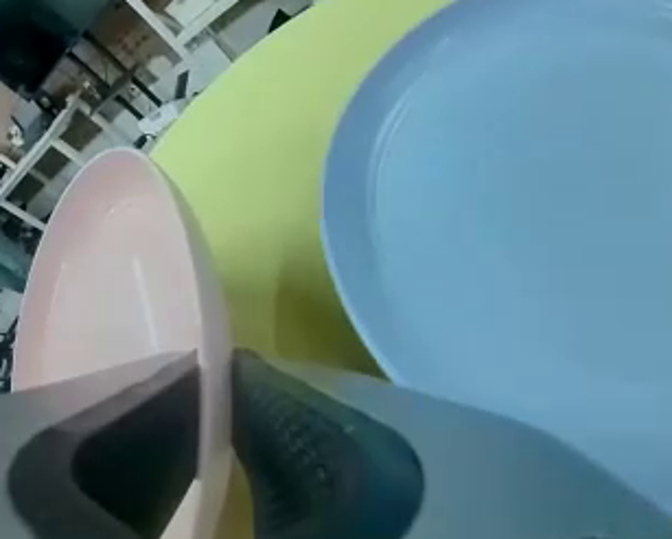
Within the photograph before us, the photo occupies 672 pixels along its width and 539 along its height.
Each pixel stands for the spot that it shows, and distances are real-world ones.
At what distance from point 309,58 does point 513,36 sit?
20.5 cm

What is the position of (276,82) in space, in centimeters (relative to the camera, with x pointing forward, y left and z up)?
(30.6, 5.3, 19.3)

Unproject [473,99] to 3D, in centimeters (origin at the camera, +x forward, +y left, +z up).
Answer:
(17.2, -8.1, 8.8)

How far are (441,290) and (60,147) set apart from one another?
2.472 m

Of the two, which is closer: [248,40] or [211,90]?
[211,90]

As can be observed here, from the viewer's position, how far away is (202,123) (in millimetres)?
344

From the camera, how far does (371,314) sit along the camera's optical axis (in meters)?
0.136

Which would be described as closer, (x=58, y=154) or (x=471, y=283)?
(x=471, y=283)

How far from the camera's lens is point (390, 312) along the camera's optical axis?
143mm

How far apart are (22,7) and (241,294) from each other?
2258mm

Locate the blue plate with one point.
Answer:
(607, 204)

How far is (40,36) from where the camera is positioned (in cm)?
108.9

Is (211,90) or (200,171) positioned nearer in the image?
(200,171)

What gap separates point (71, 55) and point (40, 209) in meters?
2.257

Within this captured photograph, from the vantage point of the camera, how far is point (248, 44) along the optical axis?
1.856 m

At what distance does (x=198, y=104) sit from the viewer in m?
0.374

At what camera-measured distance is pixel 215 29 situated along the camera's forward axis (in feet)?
5.632

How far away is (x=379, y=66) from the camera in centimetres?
17.4
